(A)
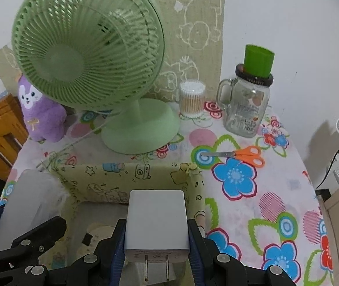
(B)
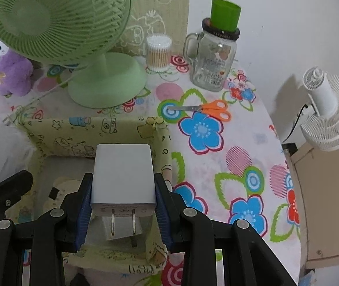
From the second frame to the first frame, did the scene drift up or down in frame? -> down
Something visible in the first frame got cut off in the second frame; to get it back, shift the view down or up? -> up
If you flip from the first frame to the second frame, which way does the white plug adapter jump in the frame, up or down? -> up
